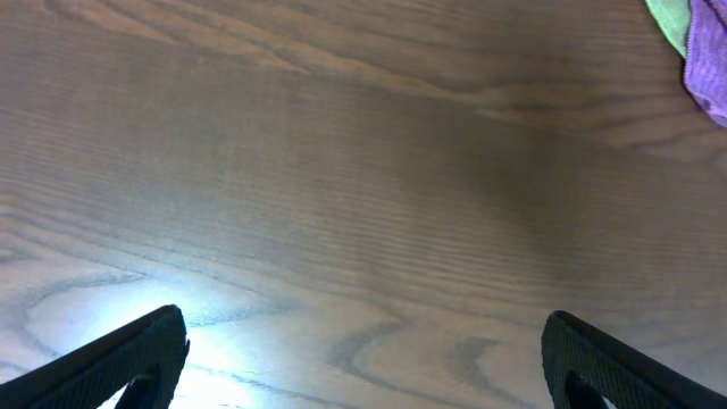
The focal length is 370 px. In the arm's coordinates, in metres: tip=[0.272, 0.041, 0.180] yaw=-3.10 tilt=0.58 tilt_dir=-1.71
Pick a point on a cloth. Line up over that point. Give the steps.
Cloth: pixel (670, 21)
Where the gripper would land: (333, 282)
Offset right in the picture ≈ 0.296 m
Offset up in the picture ≈ 0.228 m
Picture right, in the arm's axes = (cos(yaw), sin(yaw)) = (cos(-3.10), sin(-3.10)) = (-0.999, -0.042)
Picture up, in the arm's axes = (-sin(yaw), cos(yaw)) = (0.042, -0.999)
Move = offset right × picture right + offset up × picture up = 0.296 × (-0.999, -0.042) + 0.228 × (0.042, -0.999) = (-0.286, -0.240) m
Target = tip + move = (0.272, 0.041) + (-0.286, -0.240) = (-0.014, -0.199) m
Length of the move = √((-0.286)² + (-0.240)²) = 0.373 m
Lined up already (within 0.02 m)? 0.373 ≥ 0.02, so no
